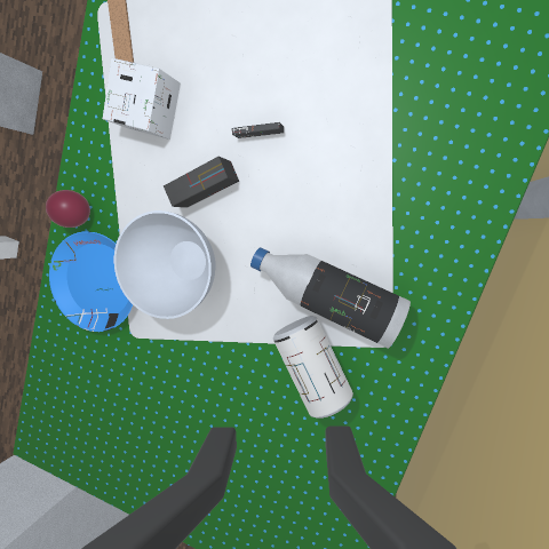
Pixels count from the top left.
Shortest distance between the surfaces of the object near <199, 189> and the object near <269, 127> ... 3.3 centimetres
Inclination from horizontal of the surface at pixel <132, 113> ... 0°
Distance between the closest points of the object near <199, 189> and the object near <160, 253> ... 1.4 centimetres
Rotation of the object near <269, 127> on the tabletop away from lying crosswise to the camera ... 4°
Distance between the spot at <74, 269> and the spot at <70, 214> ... 10.6 centimetres
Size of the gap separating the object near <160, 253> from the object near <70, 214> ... 10.4 centimetres
